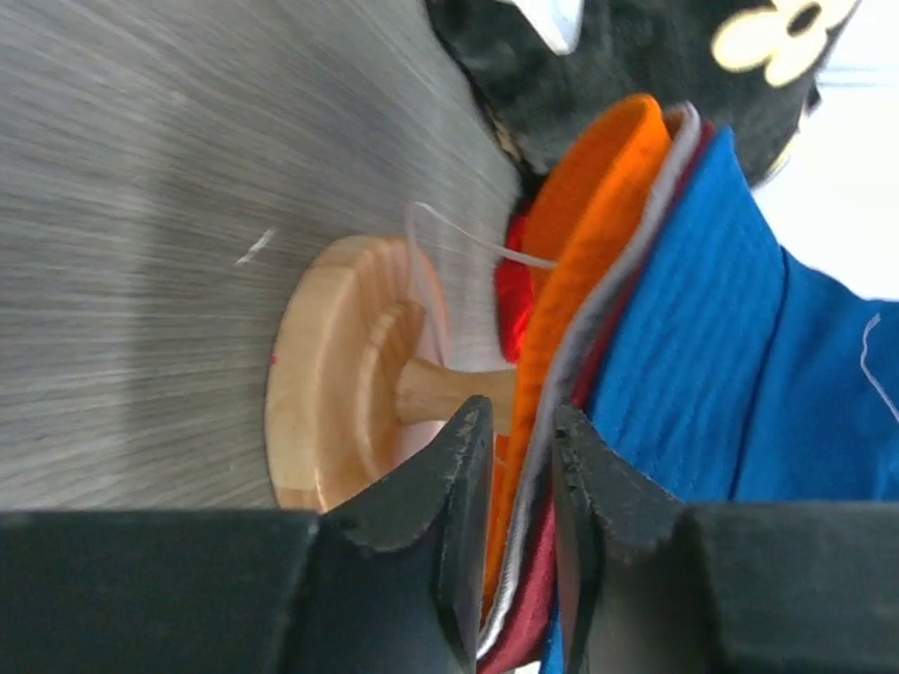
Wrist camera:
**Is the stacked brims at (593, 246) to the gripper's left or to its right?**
The answer is right.

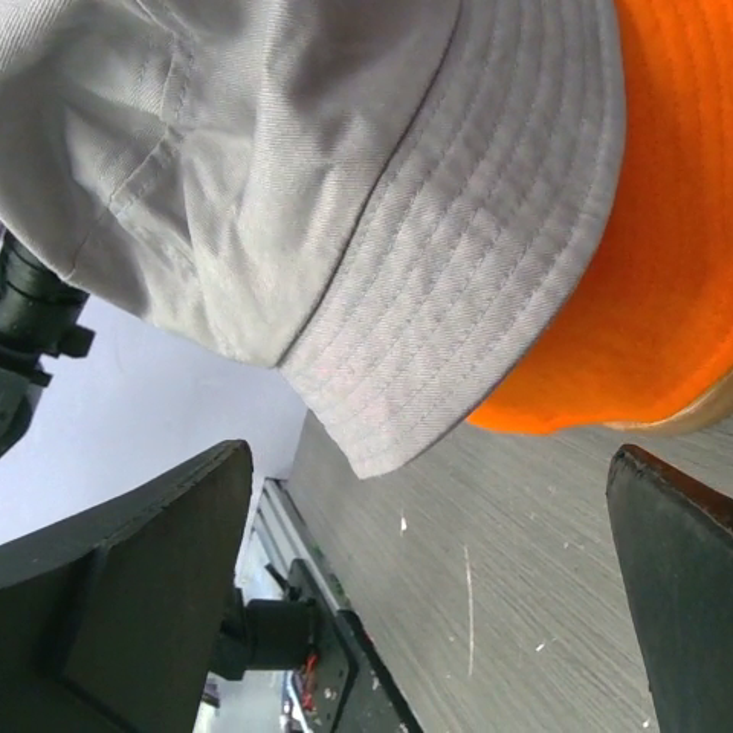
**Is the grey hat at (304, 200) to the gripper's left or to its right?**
The answer is left.

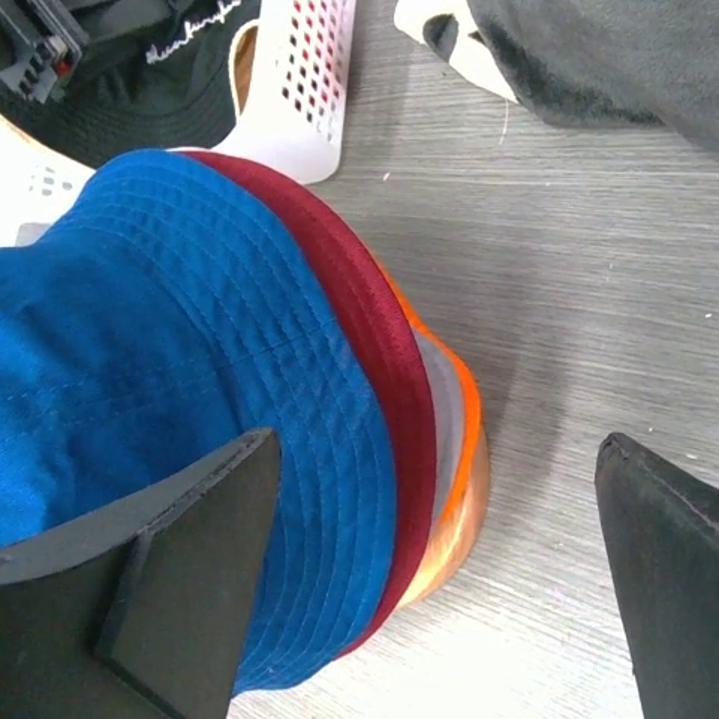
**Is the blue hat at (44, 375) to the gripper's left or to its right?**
The answer is left.

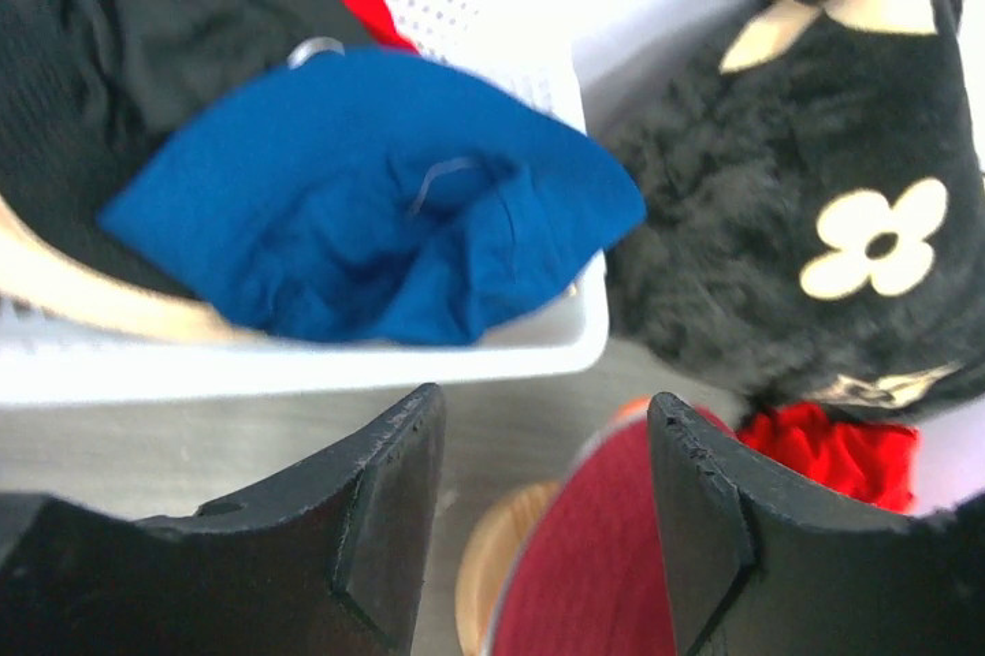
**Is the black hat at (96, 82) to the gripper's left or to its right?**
The answer is left.

